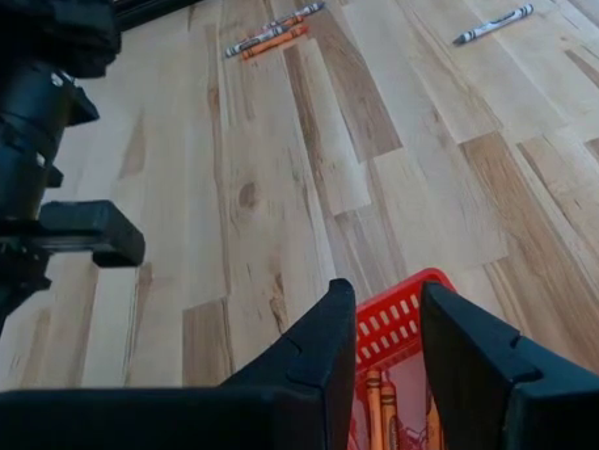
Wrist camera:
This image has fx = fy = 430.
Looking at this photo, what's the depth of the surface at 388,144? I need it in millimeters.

Its depth is about 387 millimeters.

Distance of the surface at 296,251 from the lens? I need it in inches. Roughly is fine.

The camera is 14 inches from the surface at 296,251.

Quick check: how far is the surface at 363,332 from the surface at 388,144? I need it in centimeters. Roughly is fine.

~20 centimeters

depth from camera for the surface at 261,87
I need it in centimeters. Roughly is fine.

Roughly 51 centimeters.

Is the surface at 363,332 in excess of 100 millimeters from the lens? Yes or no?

Yes.

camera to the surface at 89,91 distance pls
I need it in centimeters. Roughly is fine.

That's 64 centimeters.

